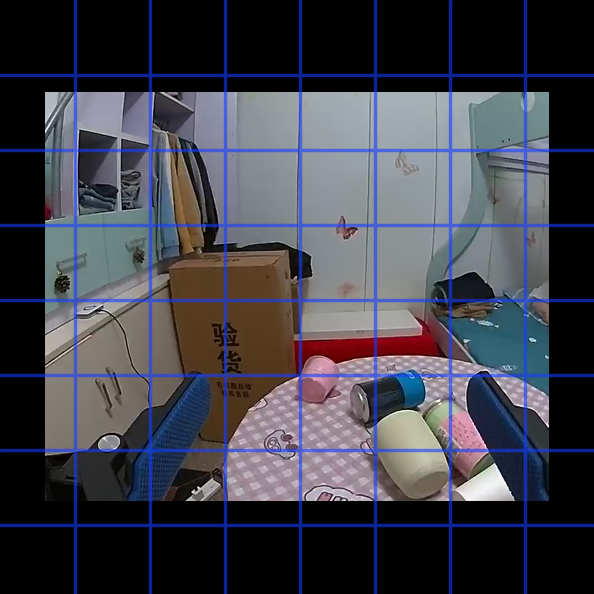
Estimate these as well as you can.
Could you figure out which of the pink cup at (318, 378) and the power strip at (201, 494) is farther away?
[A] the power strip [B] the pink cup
A
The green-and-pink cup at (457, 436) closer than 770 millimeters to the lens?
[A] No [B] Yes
B
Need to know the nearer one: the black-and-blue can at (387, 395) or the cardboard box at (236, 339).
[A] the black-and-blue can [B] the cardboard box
A
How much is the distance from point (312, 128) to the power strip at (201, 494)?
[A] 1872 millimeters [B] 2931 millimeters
A
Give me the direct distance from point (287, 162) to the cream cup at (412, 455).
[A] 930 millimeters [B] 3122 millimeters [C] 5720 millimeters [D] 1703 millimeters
D
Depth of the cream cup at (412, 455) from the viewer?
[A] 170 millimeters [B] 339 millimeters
B
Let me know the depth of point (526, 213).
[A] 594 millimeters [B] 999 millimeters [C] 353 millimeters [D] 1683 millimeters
D
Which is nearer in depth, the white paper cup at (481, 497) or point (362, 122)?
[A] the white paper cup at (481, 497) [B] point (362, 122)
A
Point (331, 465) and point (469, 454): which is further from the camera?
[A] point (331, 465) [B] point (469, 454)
A
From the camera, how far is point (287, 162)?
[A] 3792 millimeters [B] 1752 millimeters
B
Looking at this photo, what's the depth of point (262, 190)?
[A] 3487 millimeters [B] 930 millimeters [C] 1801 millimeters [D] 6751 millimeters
C
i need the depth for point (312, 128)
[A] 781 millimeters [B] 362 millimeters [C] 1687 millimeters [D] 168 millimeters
C
